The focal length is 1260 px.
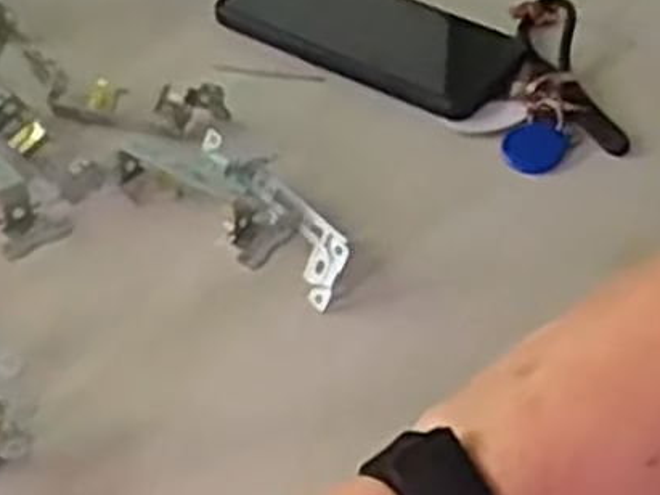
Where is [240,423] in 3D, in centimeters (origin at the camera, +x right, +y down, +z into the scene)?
(-3.6, 7.1, 51.6)

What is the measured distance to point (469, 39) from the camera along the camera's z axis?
0.722m

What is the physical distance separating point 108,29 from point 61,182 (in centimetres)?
13.9

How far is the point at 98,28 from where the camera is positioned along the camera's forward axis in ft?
2.354

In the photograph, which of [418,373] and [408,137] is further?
[408,137]

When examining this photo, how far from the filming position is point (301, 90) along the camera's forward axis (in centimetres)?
69.1

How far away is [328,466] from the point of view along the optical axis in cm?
50.8

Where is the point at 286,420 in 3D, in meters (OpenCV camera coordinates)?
(-0.018, 0.071, 0.524)

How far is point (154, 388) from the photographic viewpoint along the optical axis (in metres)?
0.522

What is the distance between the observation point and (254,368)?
1.762 feet

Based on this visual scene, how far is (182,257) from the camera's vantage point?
588mm

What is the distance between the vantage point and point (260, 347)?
0.545m

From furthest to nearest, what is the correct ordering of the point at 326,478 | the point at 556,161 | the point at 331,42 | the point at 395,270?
1. the point at 331,42
2. the point at 556,161
3. the point at 395,270
4. the point at 326,478

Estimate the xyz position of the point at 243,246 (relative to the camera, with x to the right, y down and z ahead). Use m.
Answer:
(-0.040, 0.000, 0.591)

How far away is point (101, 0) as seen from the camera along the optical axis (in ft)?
2.339

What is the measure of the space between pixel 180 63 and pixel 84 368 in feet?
0.787

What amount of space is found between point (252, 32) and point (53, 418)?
300mm

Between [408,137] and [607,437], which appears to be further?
[408,137]

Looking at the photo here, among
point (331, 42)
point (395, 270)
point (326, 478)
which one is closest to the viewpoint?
point (326, 478)

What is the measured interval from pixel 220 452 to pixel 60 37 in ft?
0.992

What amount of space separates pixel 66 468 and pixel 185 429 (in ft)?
0.159

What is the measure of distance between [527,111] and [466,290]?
127mm

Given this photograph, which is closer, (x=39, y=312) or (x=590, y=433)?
(x=590, y=433)
